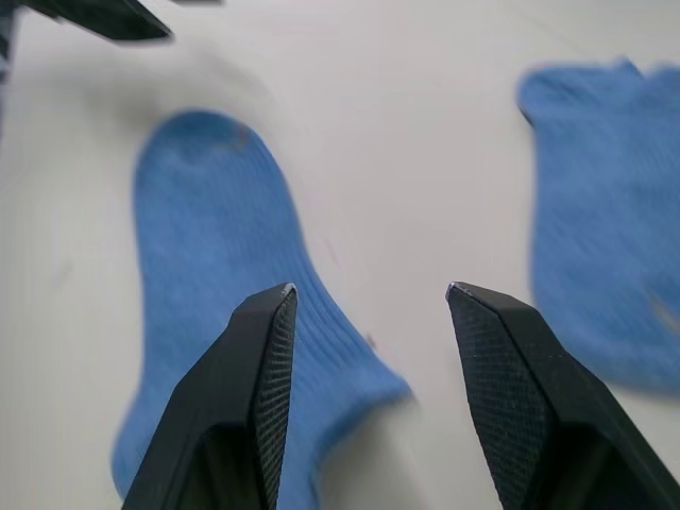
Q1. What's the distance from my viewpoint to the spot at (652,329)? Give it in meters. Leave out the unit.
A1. 0.161

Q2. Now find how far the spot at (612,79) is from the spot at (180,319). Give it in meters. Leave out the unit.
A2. 0.294

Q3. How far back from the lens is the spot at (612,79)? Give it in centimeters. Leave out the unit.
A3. 26.2

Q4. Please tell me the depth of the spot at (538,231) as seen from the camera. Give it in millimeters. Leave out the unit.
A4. 197

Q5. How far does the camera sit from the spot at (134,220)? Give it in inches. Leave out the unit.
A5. 8.3

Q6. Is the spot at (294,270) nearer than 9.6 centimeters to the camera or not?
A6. no

